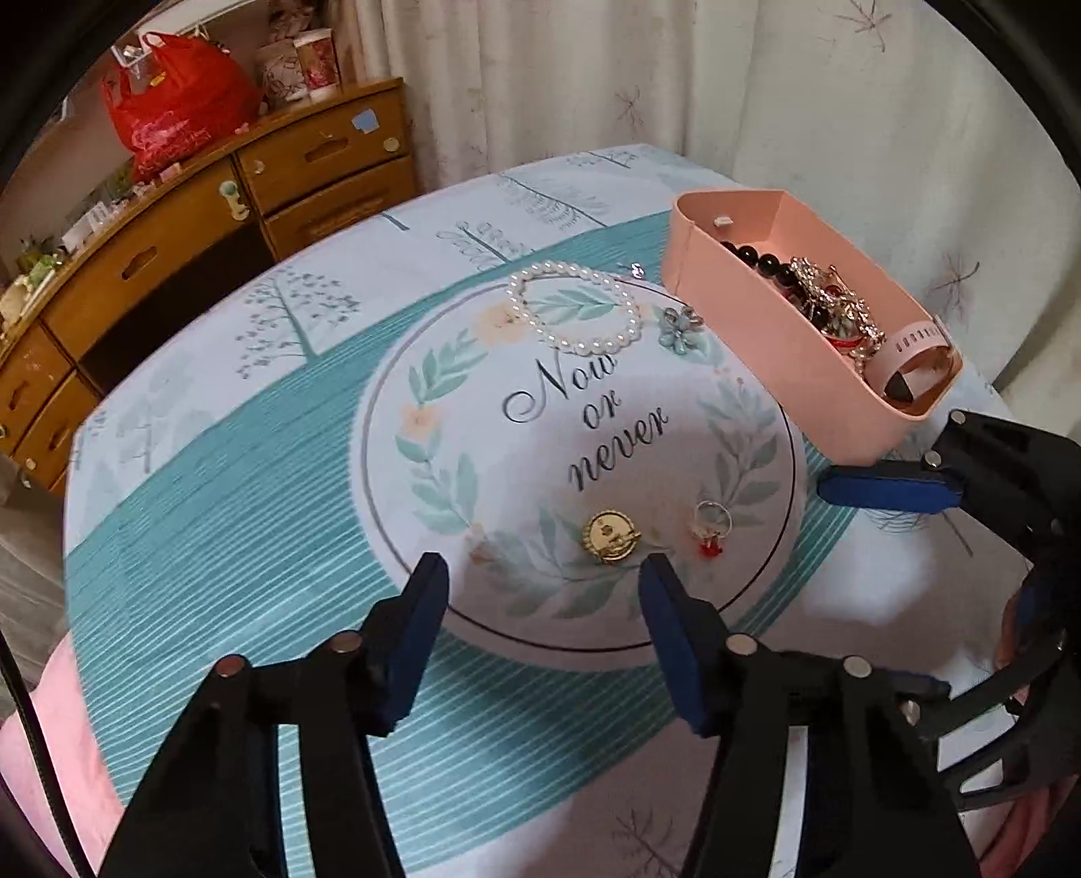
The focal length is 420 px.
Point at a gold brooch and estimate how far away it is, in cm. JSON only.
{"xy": [612, 535], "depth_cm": 14.8}
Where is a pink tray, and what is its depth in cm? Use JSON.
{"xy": [777, 338], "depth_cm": 16.5}
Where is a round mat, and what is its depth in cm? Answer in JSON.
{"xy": [473, 419], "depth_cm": 17.8}
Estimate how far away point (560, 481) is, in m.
0.162
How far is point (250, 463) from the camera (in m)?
0.169
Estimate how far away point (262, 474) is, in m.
0.165
